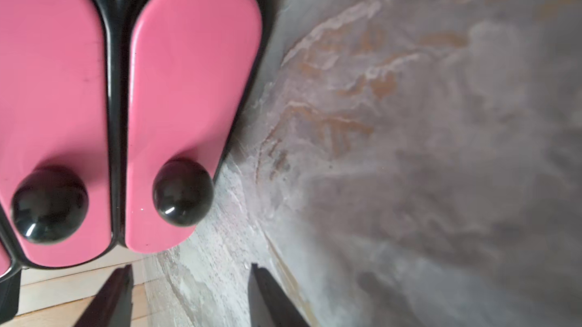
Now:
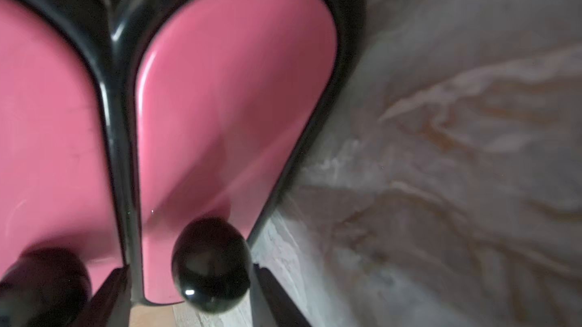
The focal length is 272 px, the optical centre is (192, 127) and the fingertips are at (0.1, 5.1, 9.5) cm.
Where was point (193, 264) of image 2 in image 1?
[169, 191]
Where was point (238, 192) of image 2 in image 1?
[202, 137]
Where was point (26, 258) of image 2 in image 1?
[40, 170]
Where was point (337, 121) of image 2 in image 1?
[261, 72]
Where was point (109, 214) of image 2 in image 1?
[103, 136]
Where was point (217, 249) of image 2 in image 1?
[188, 179]
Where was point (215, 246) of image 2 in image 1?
[186, 177]
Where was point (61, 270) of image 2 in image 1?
[68, 180]
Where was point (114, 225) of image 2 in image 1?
[106, 148]
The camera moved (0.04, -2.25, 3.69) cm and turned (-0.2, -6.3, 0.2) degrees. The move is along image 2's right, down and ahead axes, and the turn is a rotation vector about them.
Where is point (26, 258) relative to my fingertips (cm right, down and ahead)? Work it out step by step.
Same point in image 1: (40, 170)
Lens distortion: small
Corrected for the turn = (40, 170) rotated by (0.2, 6.3, -0.2) degrees = (77, 167)
Shift in y = 167 - 258 = -91 px
Pixels from centre = 167 - 127 = 40 px
Depth = (focal length · move down - pixels from centre · move ahead) / shift = (272 · (-2.25) - 40 · 3.69) / (-91) = (-612 - 147.6) / (-91) = -759.6 / (-91) = 8.3 cm
Right of the camera ≈ -5.1 cm
Down from the camera ≈ 3.8 cm
From the fingertips = (right, down, depth) - fingertips = (-5.1, 3.8, 8.3) - (0.1, 5.1, 9.5) = (-5.2, -1.3, -1.2) cm
Between the fingers? no
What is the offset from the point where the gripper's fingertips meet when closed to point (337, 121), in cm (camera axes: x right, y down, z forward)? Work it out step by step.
Same point in image 1: (261, 72)
Lens distortion: small
Corrected for the turn = (261, 72) rotated by (0.2, 6.3, -0.2) degrees = (294, 69)
Shift in y = 69 - 121 = -52 px
Pixels from centre = 69 - 127 = -58 px
Depth = (focal length · move down - pixels from centre · move ahead) / shift = (272 · (-2.25) - (-58) · 3.69) / (-52) = (-612 - (-214.02)) / (-52) = -397.98 / (-52) = 7.7 cm
Right of the camera = (x - centre x) · depth / focal length = (337 - 192) · 7.7 / 272 = 4.1 cm
Down from the camera = (y - centre y) · depth / focal length = (121 - 127) · 7.7 / 272 = -0.2 cm
From the fingertips = (right, down, depth) - fingertips = (4.1, -0.2, 7.7) - (0.1, 5.1, 9.5) = (4.0, -5.3, -1.8) cm
Between the fingers? no
